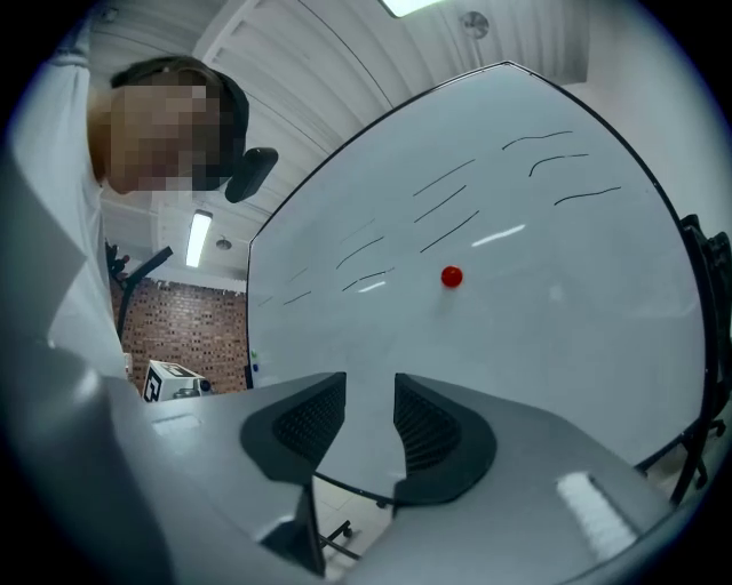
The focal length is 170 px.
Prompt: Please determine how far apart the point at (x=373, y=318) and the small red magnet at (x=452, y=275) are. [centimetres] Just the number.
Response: 14.9

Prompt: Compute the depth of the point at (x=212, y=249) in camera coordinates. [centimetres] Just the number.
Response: 225.8

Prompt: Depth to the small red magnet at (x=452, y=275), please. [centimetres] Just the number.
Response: 23.7

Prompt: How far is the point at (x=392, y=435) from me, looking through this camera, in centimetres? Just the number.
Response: 24.7

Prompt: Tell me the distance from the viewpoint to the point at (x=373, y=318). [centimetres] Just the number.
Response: 30.2

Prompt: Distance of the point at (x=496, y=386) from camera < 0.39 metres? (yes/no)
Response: yes

